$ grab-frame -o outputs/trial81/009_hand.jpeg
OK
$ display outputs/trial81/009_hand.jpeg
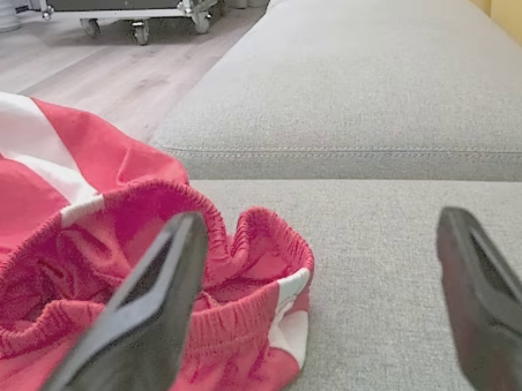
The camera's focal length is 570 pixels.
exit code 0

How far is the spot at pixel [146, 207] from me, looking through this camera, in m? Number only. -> 0.264
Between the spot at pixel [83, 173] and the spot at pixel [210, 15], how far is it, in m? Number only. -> 2.966
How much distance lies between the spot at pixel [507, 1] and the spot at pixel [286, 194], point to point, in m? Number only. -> 1.103
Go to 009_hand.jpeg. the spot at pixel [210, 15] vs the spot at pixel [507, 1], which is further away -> spot at pixel [210, 15]
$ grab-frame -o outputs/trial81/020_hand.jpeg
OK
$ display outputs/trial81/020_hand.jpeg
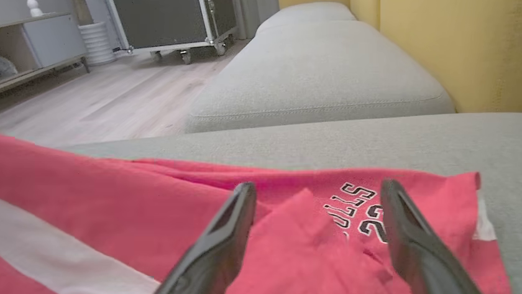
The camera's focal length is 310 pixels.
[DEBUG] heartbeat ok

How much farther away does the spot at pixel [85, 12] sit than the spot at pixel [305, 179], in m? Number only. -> 2.881
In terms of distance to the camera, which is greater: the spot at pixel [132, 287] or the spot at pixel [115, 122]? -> spot at pixel [115, 122]
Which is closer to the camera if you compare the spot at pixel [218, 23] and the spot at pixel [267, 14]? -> spot at pixel [218, 23]
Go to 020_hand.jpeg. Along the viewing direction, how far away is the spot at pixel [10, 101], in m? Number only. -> 2.440
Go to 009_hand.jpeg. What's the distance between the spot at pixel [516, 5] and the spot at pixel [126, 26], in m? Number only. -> 2.300
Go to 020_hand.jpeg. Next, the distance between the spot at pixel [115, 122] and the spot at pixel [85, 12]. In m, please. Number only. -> 2.015
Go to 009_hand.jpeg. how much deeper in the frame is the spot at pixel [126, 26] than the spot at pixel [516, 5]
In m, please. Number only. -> 1.869
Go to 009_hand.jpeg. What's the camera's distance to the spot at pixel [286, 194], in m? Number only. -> 0.426
